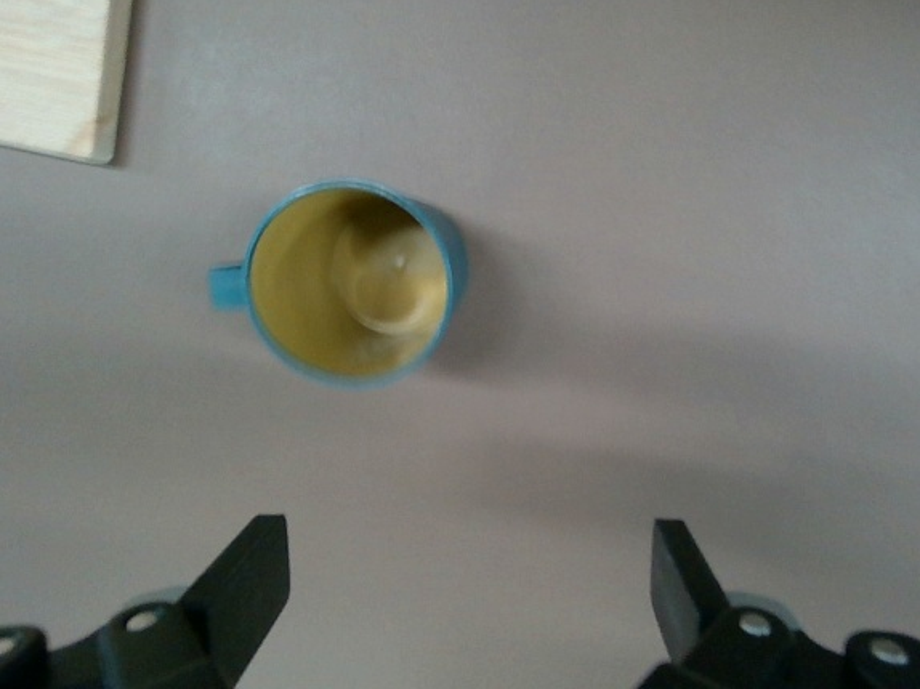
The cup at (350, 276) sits 33.5 centimeters from the camera.
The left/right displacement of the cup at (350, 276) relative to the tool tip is 7.8 centimeters to the left.
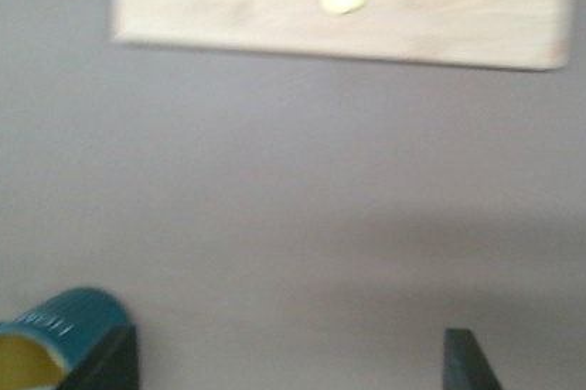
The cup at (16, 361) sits 39.5 centimeters from the camera.
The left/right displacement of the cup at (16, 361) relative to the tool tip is 21.8 centimeters to the left.
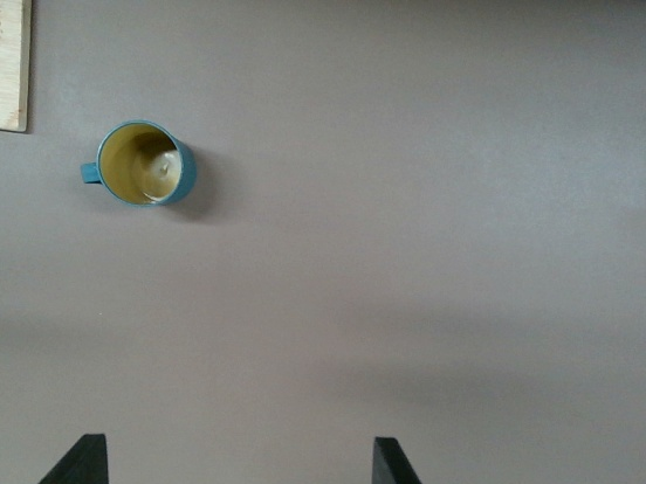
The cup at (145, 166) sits 51.8 centimeters from the camera.
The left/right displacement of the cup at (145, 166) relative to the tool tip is 13.3 centimeters to the left.
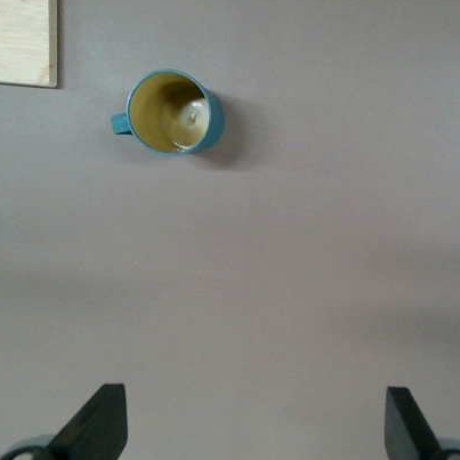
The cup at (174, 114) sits 51.3 centimeters from the camera.
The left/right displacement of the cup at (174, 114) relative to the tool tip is 12.0 centimeters to the left.
